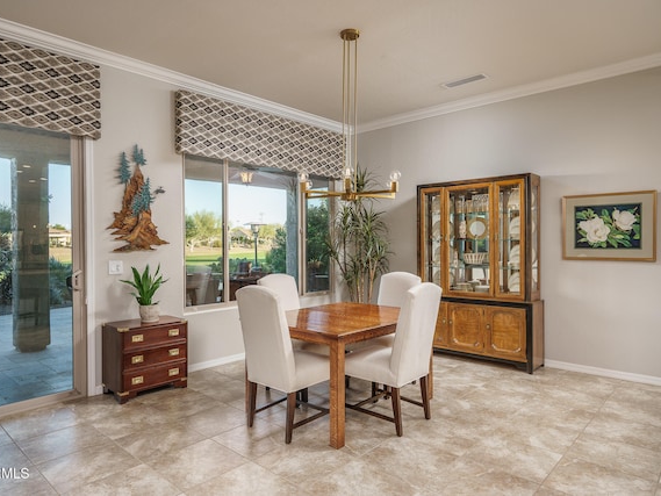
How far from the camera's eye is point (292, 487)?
2280 mm

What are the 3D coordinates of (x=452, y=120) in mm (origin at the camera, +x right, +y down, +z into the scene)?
(1413, -1484, 5218)

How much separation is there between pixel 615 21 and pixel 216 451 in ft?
13.1

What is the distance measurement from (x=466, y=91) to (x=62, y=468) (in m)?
4.70

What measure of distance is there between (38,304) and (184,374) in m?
1.28

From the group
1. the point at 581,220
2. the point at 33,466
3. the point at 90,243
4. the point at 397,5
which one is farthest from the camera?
the point at 581,220

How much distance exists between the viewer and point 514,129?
476 centimetres

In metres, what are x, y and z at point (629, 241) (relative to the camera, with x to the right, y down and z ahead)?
(2.68, -0.06, 4.08)

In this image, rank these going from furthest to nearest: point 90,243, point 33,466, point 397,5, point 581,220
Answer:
1. point 581,220
2. point 90,243
3. point 397,5
4. point 33,466

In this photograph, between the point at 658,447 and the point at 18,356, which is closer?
the point at 658,447

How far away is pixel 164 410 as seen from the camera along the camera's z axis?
332 cm

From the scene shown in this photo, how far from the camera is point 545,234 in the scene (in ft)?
15.0

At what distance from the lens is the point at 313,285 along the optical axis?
5863 mm

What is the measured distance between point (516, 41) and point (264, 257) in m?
3.31

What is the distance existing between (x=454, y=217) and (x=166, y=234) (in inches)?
119

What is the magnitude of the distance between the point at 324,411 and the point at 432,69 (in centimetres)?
312

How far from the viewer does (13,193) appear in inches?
129

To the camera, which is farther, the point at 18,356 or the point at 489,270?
the point at 489,270

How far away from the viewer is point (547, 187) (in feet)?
14.9

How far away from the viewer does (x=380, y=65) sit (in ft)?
13.2

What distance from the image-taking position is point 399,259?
5752 millimetres

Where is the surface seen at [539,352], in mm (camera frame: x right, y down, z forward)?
(2057, 1031, 4452)
